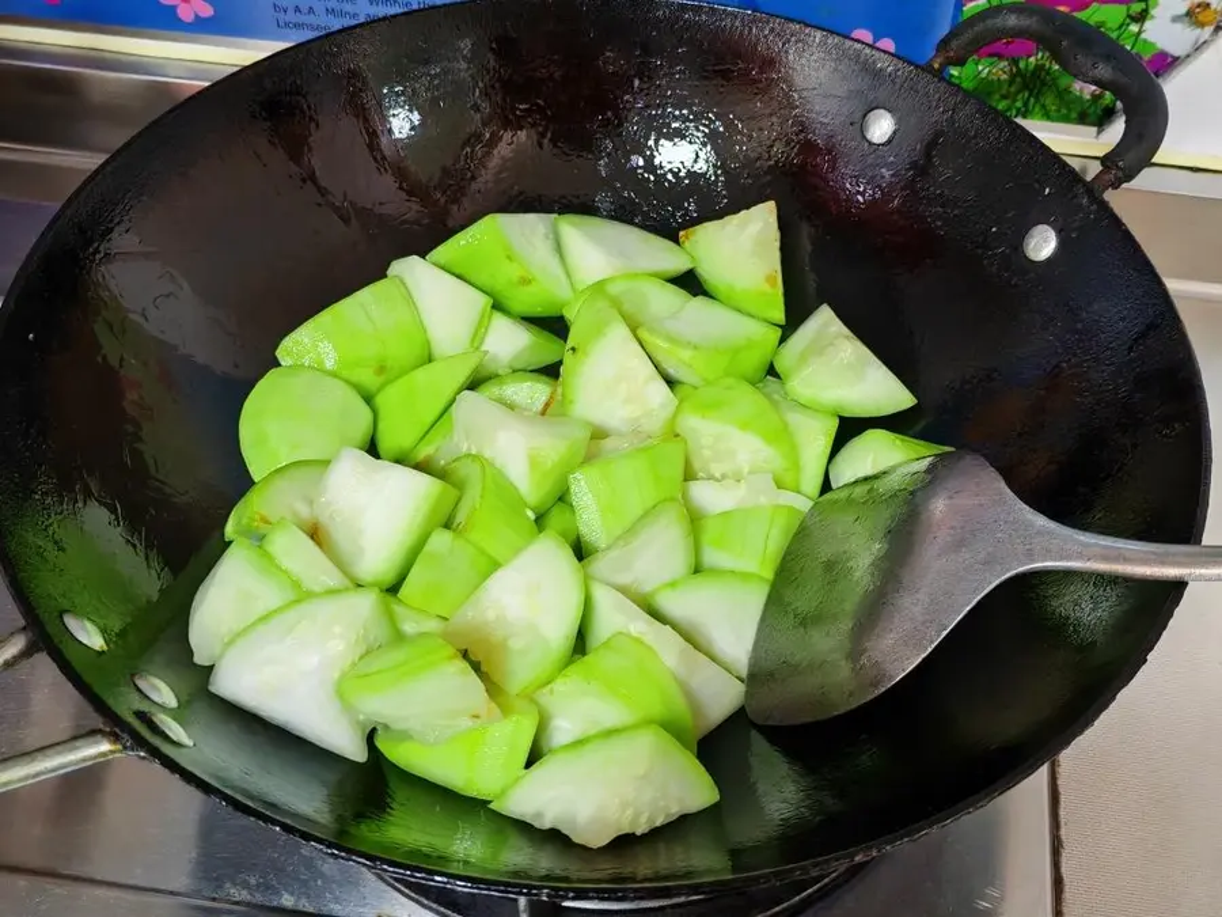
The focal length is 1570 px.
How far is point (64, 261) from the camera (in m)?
0.504
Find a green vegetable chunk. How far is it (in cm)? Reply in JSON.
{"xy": [611, 787], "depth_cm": 44.5}
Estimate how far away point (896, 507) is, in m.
0.489
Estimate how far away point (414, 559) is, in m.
0.516
